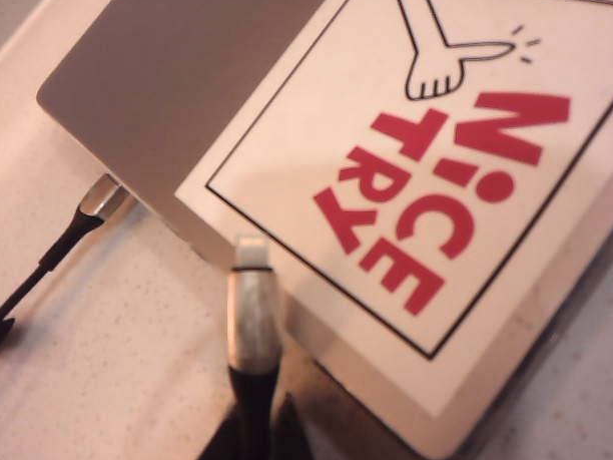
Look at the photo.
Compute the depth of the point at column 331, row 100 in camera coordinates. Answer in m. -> ~0.114 m.
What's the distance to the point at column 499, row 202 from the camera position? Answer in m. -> ~0.082 m.
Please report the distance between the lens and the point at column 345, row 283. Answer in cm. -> ~9.1 cm.
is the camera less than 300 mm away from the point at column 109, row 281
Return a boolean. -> True
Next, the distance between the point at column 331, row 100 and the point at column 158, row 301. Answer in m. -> ~0.083 m.
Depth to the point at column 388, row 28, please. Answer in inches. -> ~4.5 in.
